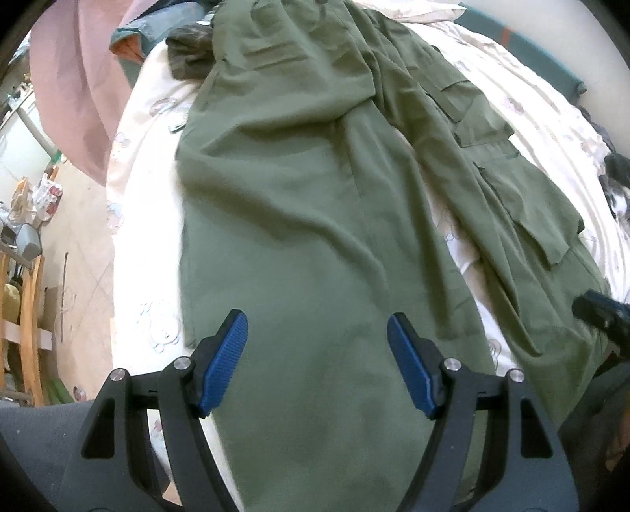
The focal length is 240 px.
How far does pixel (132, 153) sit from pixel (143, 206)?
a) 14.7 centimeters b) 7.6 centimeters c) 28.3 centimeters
a
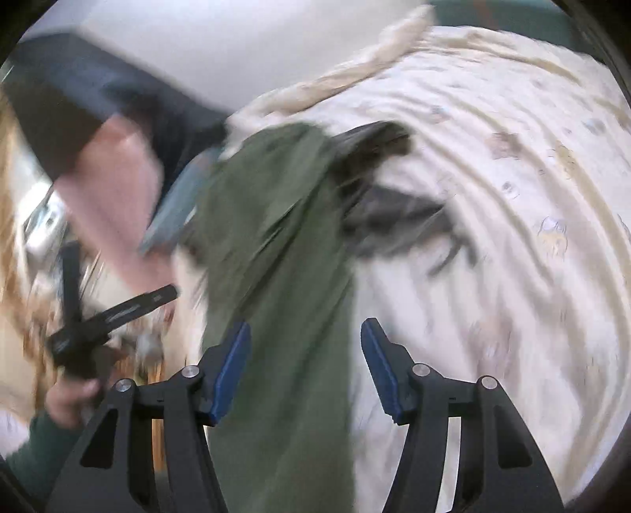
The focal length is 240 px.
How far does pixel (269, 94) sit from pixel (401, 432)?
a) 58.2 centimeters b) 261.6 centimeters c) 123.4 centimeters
c
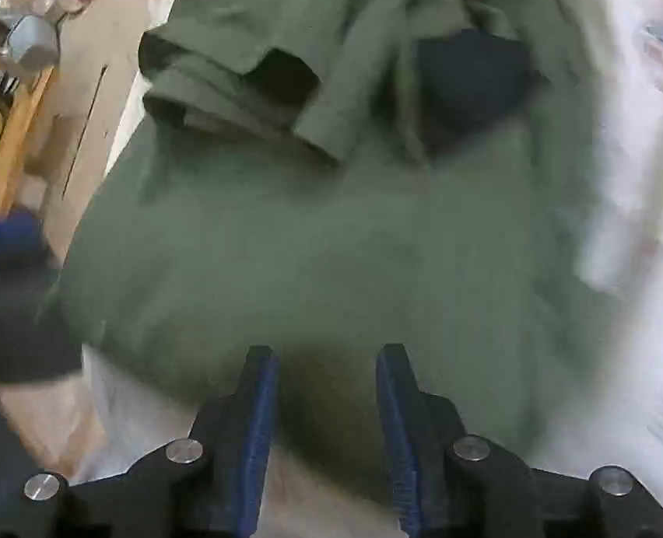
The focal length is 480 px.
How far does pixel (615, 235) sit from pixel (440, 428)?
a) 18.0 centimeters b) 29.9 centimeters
a
